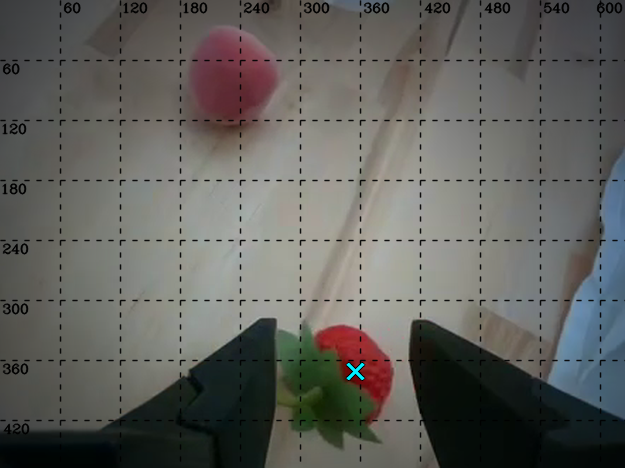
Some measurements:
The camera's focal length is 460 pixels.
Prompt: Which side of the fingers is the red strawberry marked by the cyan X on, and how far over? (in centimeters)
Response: right by 0.4 centimetres

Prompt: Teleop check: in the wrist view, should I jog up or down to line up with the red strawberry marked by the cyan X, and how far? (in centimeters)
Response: down by 1.6 centimetres

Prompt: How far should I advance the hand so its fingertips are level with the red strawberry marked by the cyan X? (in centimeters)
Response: 1.0 centimetres

